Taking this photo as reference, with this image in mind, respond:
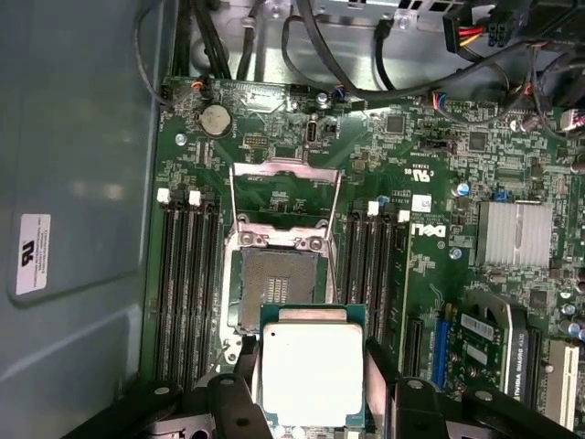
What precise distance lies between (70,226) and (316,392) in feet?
0.423

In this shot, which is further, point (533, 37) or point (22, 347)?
point (533, 37)

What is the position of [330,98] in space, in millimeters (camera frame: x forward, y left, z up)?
(249, -27, 88)

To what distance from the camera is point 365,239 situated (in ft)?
0.804

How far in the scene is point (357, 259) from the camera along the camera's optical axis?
0.246m

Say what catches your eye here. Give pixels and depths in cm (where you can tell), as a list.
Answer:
- cpu cover (281,171)
- green motherboard (430,274): 25.0 cm

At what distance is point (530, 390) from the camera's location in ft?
0.800

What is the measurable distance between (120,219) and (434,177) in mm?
204

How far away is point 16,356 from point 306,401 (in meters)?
0.112

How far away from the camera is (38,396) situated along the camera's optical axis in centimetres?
14.9

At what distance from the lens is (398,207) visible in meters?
0.249

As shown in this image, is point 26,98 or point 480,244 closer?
point 26,98

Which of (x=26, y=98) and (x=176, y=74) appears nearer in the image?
(x=26, y=98)

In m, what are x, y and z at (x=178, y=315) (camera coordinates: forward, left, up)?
(0.245, 0.076, -0.061)

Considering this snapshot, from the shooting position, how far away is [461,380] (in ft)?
0.705

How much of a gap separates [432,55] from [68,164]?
248mm

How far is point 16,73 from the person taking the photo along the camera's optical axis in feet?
0.395

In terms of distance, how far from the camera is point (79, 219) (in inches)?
6.61
